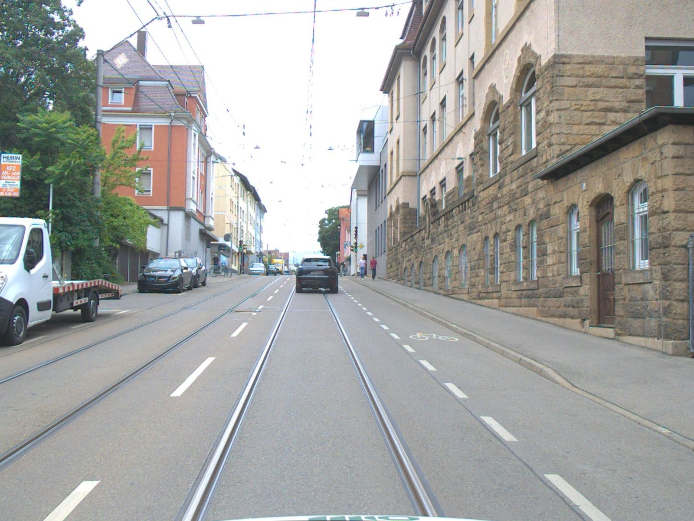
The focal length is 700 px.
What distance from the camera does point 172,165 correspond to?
167 ft

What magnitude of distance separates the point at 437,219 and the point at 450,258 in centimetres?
308

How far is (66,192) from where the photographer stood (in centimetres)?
2604

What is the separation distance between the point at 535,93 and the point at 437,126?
1880 centimetres

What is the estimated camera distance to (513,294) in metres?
19.8

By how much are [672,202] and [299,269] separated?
21.6 metres

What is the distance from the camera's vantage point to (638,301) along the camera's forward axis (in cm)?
1243

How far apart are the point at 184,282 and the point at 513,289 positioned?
1514 cm

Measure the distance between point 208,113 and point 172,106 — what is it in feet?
33.6

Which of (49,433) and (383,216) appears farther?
(383,216)

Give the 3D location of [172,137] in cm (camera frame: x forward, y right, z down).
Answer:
(5095, -1279, -859)

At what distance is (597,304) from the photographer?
14417 mm

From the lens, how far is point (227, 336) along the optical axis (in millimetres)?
13731

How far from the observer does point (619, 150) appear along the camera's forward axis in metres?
13.2

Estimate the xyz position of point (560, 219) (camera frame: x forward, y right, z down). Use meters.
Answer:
(16.18, 4.89, -0.89)

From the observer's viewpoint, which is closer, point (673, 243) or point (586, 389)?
point (586, 389)

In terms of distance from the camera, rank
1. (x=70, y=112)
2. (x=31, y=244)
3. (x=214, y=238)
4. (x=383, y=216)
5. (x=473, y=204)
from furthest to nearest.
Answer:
(x=214, y=238)
(x=383, y=216)
(x=70, y=112)
(x=473, y=204)
(x=31, y=244)

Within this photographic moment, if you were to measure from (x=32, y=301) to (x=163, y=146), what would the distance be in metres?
39.9

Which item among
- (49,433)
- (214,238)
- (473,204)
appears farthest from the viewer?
(214,238)

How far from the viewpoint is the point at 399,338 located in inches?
557

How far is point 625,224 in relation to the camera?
12930mm

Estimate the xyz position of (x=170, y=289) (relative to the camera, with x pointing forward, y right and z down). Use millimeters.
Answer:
(28621, -7271, 1129)

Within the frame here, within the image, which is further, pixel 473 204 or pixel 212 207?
pixel 212 207
